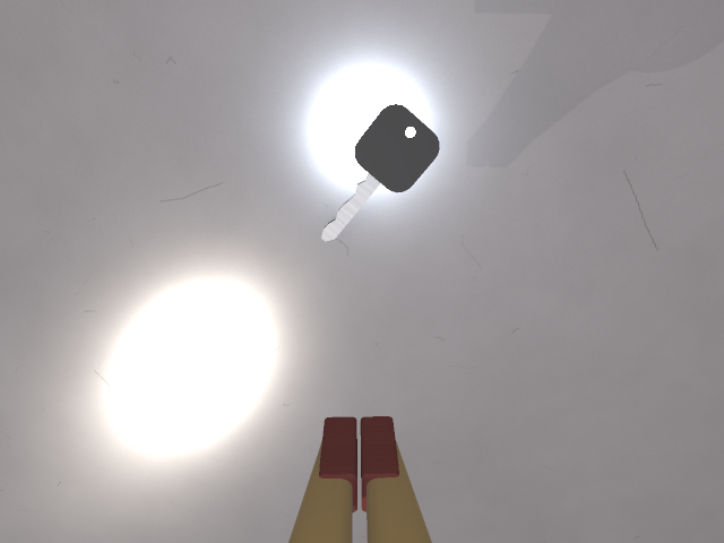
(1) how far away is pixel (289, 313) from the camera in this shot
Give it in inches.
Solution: 6.9 in.
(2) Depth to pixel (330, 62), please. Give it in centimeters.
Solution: 14.3 cm.
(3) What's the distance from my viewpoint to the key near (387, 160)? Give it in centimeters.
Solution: 15.0 cm.
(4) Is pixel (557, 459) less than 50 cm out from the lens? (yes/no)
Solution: Yes.
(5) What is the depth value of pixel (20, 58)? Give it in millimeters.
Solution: 145 mm.
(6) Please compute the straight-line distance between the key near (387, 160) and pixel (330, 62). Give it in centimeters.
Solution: 3.8 cm.
